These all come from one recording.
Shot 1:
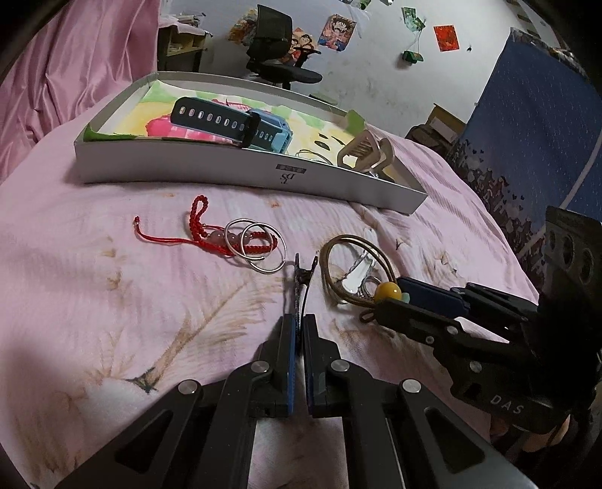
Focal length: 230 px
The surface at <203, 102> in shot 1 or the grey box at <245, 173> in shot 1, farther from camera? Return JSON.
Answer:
{"result": "grey box at <245, 173> in shot 1"}
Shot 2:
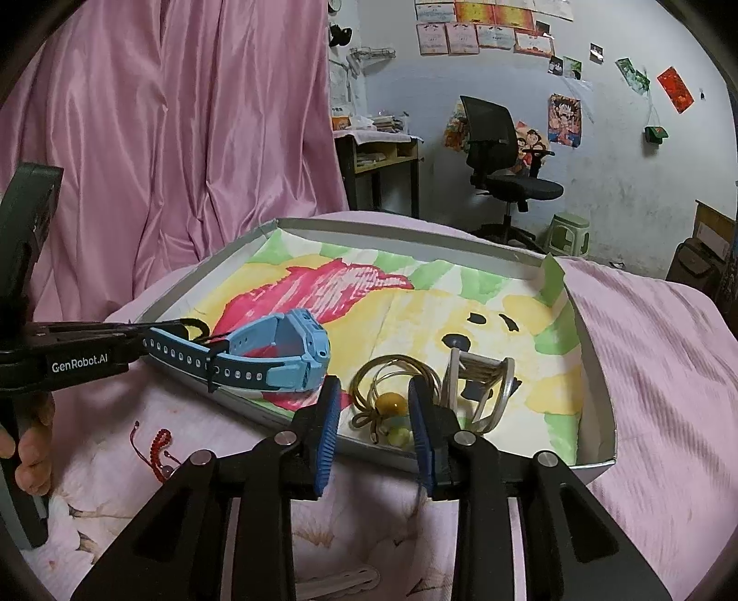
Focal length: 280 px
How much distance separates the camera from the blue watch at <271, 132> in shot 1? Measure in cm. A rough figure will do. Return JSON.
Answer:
{"result_cm": 14}
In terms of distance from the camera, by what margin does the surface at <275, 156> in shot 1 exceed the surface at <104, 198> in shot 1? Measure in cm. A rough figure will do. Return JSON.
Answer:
{"result_cm": 4}
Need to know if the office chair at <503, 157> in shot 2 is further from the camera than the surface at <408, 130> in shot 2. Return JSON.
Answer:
{"result": false}
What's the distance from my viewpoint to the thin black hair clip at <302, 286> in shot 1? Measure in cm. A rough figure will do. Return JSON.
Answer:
{"result_cm": 13}
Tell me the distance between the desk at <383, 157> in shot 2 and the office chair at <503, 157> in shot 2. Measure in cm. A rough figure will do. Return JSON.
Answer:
{"result_cm": 76}
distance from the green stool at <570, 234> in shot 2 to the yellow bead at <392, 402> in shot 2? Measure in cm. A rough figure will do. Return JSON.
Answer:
{"result_cm": 185}
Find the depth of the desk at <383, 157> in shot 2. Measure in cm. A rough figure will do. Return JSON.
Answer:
{"result_cm": 122}
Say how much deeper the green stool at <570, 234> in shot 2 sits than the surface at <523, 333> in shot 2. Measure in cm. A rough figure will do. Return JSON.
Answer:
{"result_cm": 119}
